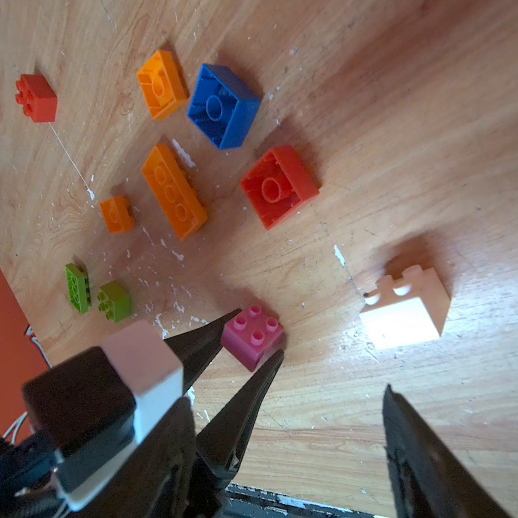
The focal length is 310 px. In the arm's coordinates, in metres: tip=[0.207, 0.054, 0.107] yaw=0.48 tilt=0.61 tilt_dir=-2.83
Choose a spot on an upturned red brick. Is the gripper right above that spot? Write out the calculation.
Upturned red brick: pixel (280, 185)
Spot straight below the gripper: (370, 306)
Gap right in the image ≈ -0.058 m
Gap up in the image ≈ 0.046 m
Image right, in the arm's axes = (cos(yaw), sin(yaw)) = (cos(0.48), sin(0.48)) = (0.887, 0.462)
Image up, in the arm's axes = (-sin(yaw), cos(yaw)) = (-0.462, 0.887)
Move = gap right · image right + gap up · image up = -0.058 · (0.887, 0.462) + 0.046 · (-0.462, 0.887) = (-0.073, 0.014) m
Goal = tip + move = (0.207, 0.054) + (-0.073, 0.014) = (0.134, 0.068) m
Length of the move = √((-0.073)² + 0.014²) = 0.074 m
Lined up (within 0.02 m)? 0.074 ≥ 0.02, so no
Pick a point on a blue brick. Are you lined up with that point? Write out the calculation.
Blue brick: pixel (224, 105)
Spot straight below the gripper: (370, 306)
Gap right in the image ≈ -0.097 m
Gap up in the image ≈ 0.083 m
Image right, in the arm's axes = (cos(yaw), sin(yaw)) = (cos(0.48), sin(0.48)) = (0.887, 0.462)
Image up, in the arm's axes = (-sin(yaw), cos(yaw)) = (-0.462, 0.887)
Move = gap right · image right + gap up · image up = -0.097 · (0.887, 0.462) + 0.083 · (-0.462, 0.887) = (-0.124, 0.029) m
Goal = tip + move = (0.207, 0.054) + (-0.124, 0.029) = (0.083, 0.083) m
Length of the move = √((-0.124)² + 0.029²) = 0.127 m
Lined up (within 0.02 m)? 0.127 ≥ 0.02, so no
